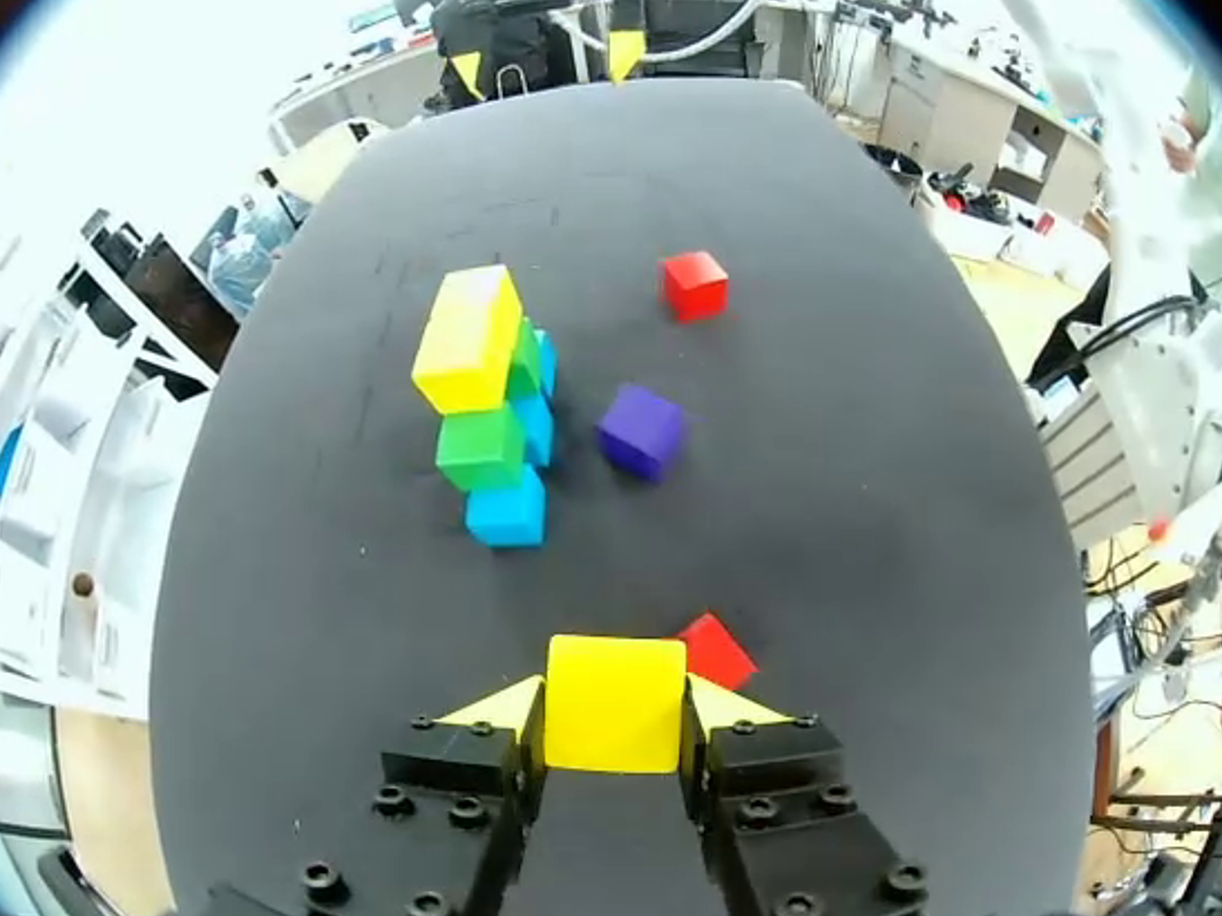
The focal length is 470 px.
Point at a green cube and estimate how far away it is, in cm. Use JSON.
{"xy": [483, 443], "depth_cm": 19.0}
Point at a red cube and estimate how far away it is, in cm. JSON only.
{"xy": [695, 282], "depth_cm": 25.2}
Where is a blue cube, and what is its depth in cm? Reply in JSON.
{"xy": [503, 517], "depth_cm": 20.9}
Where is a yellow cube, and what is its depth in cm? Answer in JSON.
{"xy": [613, 689], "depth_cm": 10.5}
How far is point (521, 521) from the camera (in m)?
0.21
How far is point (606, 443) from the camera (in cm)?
23.1
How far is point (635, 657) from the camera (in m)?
0.11
